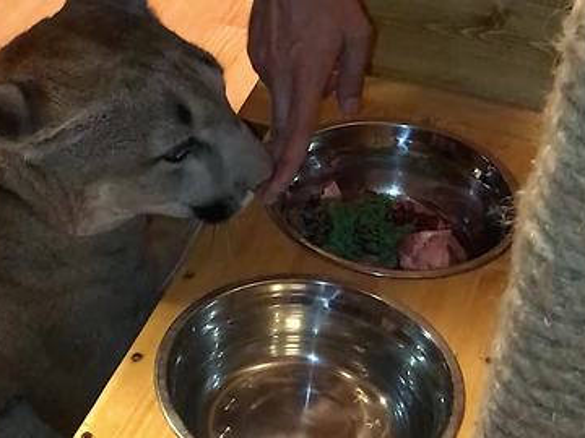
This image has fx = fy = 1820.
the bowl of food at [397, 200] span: 23 centimetres.
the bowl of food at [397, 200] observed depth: 181 centimetres.
